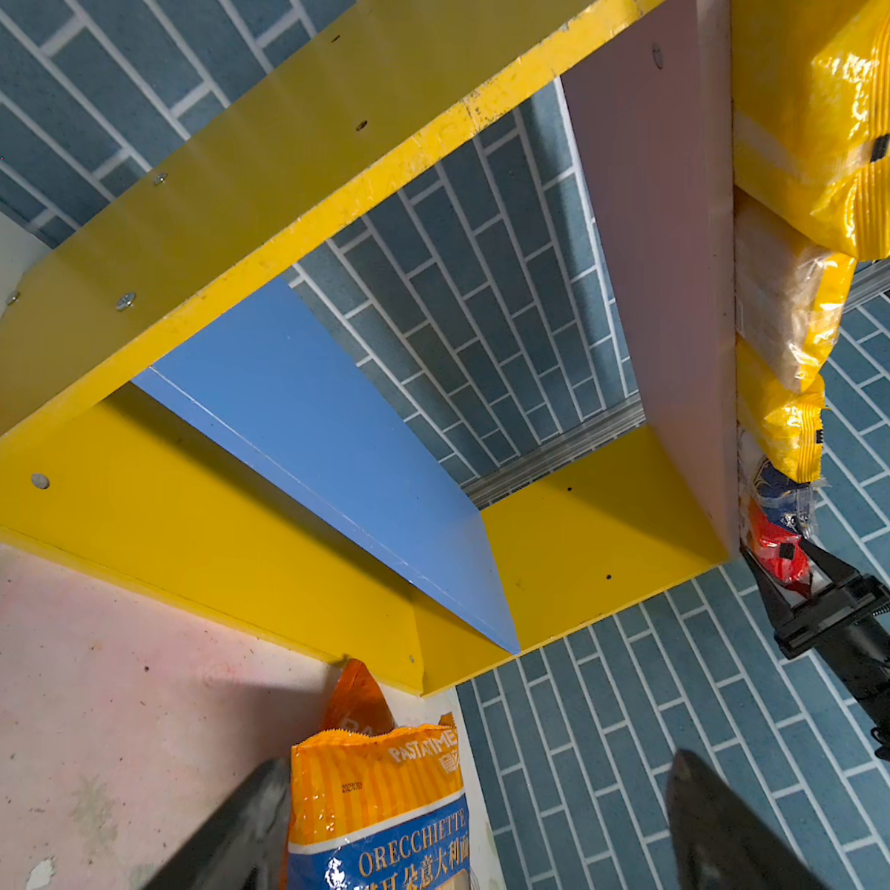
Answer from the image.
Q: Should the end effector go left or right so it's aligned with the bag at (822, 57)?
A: right
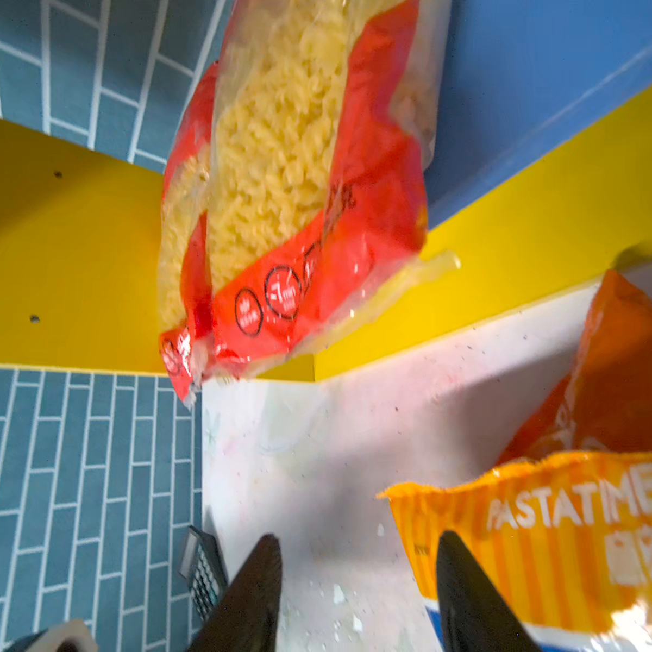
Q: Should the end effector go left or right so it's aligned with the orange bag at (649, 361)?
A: right
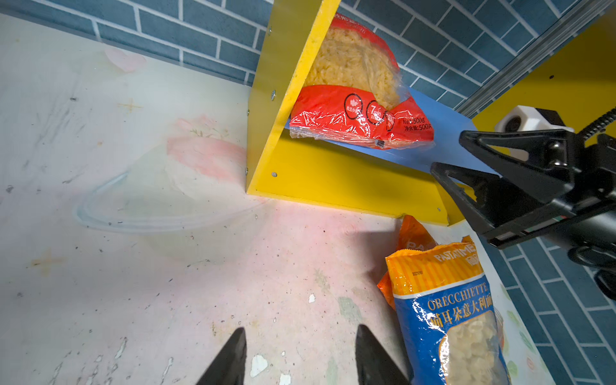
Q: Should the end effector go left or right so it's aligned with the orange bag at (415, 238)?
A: right
